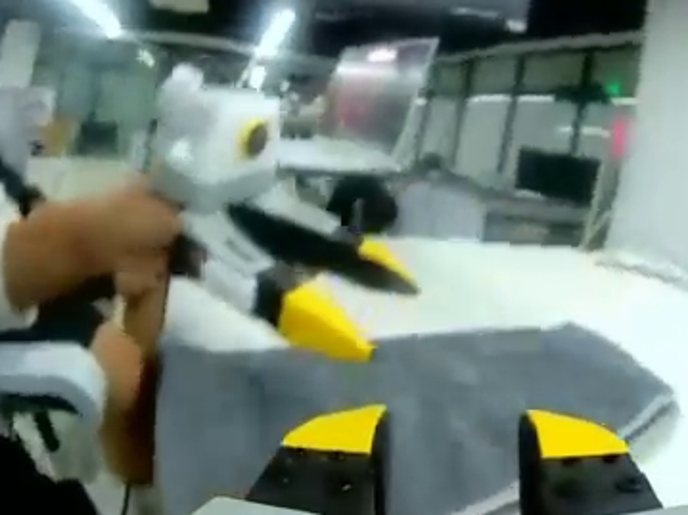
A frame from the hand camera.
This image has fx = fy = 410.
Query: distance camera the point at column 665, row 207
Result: Around 2.04 m.
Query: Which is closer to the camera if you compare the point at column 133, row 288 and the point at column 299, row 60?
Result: The point at column 133, row 288.
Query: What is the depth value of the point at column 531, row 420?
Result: Around 0.10 m.
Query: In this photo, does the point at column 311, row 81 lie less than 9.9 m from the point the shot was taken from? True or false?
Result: True.
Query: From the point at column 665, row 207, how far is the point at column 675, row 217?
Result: Around 0.10 m.
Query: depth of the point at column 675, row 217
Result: Around 1.98 m.
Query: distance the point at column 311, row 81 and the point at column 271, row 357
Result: Around 5.15 m.
